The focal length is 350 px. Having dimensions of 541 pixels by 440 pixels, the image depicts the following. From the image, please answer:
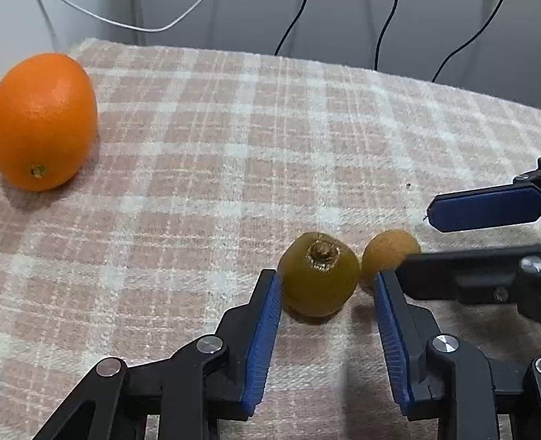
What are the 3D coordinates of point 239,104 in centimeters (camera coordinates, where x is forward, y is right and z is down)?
(21.1, -2.1, -7.2)

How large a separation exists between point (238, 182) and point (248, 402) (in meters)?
0.119

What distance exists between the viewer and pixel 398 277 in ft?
0.376

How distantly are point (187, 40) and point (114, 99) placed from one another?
0.881ft

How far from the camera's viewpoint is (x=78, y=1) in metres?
0.242

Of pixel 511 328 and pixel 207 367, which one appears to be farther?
pixel 511 328

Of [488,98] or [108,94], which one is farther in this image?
[488,98]

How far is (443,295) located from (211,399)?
0.271 ft

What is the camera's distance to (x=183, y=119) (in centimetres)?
19.7

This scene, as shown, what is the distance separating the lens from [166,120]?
0.196 m

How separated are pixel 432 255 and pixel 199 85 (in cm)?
18.6

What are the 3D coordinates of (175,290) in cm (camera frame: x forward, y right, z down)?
(13.6, -3.9, 2.9)

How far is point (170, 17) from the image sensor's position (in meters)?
0.386

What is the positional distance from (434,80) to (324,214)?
0.423 metres

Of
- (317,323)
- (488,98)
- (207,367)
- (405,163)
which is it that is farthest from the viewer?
(488,98)

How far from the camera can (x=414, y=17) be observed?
377mm

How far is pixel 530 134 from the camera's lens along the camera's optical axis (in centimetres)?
24.6

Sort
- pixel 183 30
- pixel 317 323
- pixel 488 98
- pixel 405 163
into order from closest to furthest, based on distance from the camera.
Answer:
pixel 317 323
pixel 405 163
pixel 488 98
pixel 183 30

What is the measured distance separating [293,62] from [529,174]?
19.3cm

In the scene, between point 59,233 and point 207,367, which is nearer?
point 207,367

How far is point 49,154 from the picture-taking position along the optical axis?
133 millimetres

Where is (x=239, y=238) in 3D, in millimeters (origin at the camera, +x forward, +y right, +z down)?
(154, -14, 8)

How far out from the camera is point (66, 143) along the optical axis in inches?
5.46
